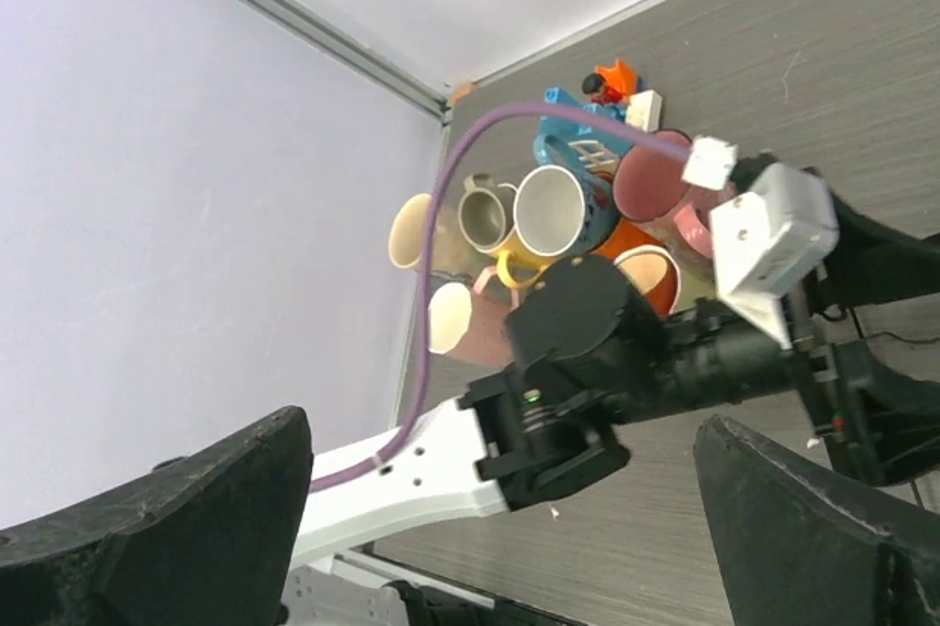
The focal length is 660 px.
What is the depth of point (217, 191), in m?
0.865
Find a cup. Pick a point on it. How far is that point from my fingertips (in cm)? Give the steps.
Where the fingertips would meet: at (501, 429), depth ≈ 14.9 cm
Cup: at (466, 317), depth ≈ 71.5 cm
Forward = object depth - fingertip depth = 71.5 - 14.9 = 56.6 cm
Right of the fingertips ≈ -4.9 cm
Down from the fingertips ≈ -5.3 cm
Distance = sqrt(forward^2 + right^2 + down^2) = sqrt(56.6^2 + (-4.9)^2 + (-5.3)^2) = 57.1 cm
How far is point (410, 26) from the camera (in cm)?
93.9
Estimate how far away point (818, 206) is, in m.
0.268
